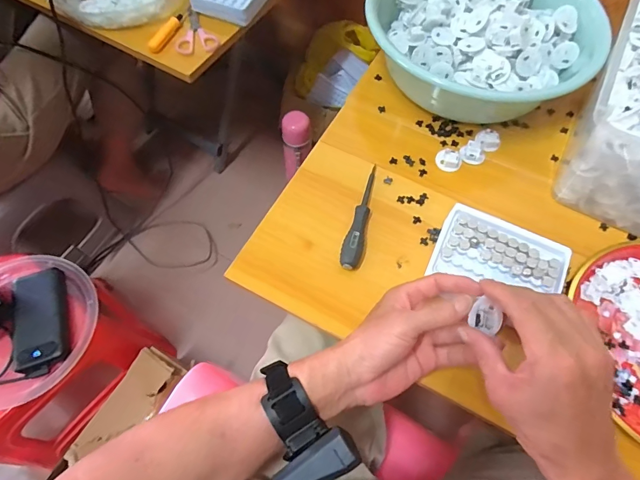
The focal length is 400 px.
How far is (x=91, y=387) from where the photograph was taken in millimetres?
753

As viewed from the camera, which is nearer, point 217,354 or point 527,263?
point 527,263

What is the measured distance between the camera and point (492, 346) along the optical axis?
0.31m

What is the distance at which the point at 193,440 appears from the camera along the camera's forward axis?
31.2cm

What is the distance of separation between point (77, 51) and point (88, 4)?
8.3cm

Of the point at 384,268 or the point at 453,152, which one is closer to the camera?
the point at 384,268

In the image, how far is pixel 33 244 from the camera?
3.290 feet

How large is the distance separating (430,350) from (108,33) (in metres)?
0.64

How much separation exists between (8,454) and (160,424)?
44.8cm

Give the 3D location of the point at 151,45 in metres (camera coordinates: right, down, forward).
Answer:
(-0.232, -0.270, 0.555)

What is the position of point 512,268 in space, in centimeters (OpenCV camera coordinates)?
(19.9, 2.9, 40.5)

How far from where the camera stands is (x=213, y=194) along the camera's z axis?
104.8 centimetres

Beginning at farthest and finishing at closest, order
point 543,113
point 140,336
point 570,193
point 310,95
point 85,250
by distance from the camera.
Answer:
point 310,95, point 85,250, point 140,336, point 543,113, point 570,193

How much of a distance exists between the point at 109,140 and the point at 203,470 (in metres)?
0.73

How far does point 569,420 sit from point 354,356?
157 millimetres

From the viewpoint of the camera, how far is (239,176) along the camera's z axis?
3.524 ft

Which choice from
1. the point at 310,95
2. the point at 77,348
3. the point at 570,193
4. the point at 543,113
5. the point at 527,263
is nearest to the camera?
the point at 527,263

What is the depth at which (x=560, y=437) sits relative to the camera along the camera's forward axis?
261 millimetres

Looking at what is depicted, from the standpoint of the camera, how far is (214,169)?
103.7cm

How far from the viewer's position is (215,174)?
104.2cm

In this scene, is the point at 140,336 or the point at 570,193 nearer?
the point at 570,193

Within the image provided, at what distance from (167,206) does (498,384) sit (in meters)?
0.88

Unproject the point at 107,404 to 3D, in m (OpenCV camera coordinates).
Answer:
(-0.350, 0.271, 0.672)
